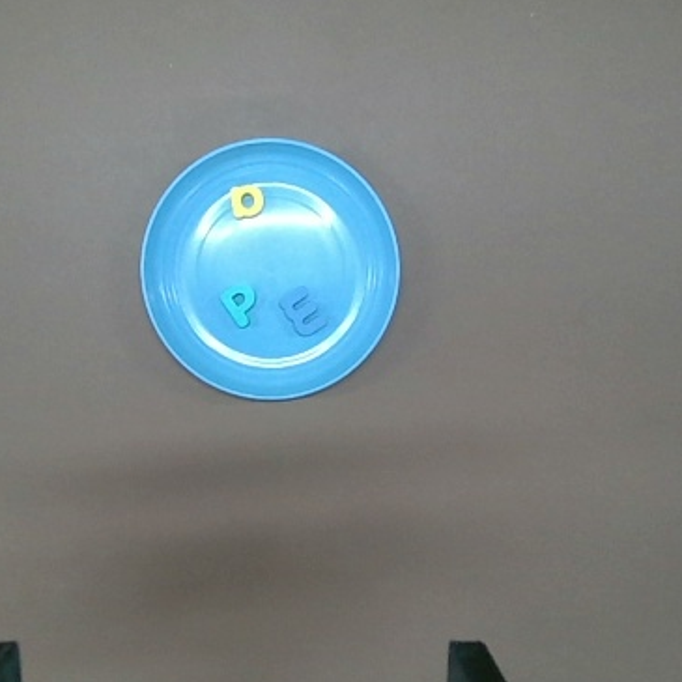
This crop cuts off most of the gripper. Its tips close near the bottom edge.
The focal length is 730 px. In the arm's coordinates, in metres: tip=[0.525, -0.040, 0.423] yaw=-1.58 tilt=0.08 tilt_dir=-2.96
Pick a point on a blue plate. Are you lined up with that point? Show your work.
Blue plate: at (184, 329)
Spot straight below the gripper: (261, 377)
Offset right in the picture ≈ -0.059 m
Offset up in the picture ≈ 0.038 m
Picture right, in the arm's axes = (cos(yaw), sin(yaw)) = (cos(-1.58), sin(-1.58)) = (-0.009, -1.000)
Picture up, in the arm's axes = (-sin(yaw), cos(yaw)) = (1.000, -0.009)
Move = offset right * picture right + offset up * picture up = -0.059 * (-0.009, -1.000) + 0.038 * (1.000, -0.009) = (0.039, 0.059) m
New position = tip + move = (0.525, -0.040) + (0.039, 0.059) = (0.564, 0.019) m
Distance to move = sqrt(0.039^2 + 0.059^2) = 0.071 m
Lined up (within 0.02 m)? 0.071 >= 0.02, so no
